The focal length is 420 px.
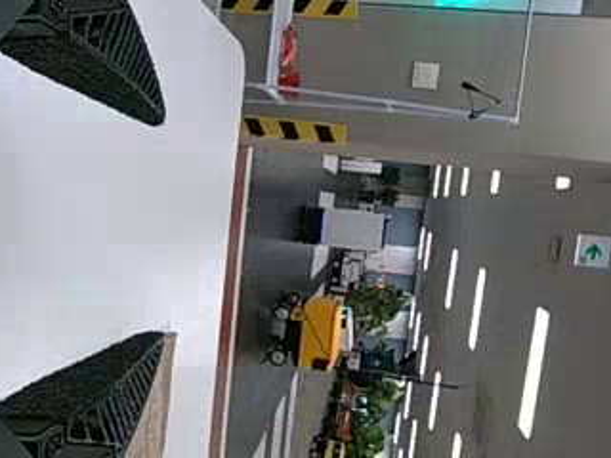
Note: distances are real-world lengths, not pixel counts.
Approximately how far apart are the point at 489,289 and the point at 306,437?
4845 millimetres

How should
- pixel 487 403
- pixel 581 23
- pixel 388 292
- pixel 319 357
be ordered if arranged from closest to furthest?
pixel 581 23 < pixel 319 357 < pixel 487 403 < pixel 388 292

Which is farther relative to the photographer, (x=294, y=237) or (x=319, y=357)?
(x=294, y=237)

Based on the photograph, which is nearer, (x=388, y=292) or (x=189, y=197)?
(x=189, y=197)

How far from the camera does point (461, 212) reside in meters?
8.474

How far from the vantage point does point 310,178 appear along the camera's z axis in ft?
19.280

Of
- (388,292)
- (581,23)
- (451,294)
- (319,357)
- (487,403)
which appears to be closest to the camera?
(581,23)

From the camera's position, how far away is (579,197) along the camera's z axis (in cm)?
341.5

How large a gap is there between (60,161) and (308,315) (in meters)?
4.341

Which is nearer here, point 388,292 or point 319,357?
point 319,357

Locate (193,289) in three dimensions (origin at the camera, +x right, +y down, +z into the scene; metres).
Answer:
(-0.140, 0.076, 0.530)

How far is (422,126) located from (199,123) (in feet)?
5.700

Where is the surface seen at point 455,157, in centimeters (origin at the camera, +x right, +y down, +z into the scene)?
(83.0, -39.6, 223.6)

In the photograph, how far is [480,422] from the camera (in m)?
5.452

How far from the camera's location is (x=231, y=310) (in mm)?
3205

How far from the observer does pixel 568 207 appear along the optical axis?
361.3cm

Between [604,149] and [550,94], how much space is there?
0.365 m

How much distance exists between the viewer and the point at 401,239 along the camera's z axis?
13.851m

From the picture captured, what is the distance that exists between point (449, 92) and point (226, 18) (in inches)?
48.12

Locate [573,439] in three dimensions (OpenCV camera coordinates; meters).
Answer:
(2.047, 1.612, 3.017)

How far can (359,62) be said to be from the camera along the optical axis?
6.814 feet

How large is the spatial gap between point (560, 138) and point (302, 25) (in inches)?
55.09

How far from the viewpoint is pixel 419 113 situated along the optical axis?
78.52 inches
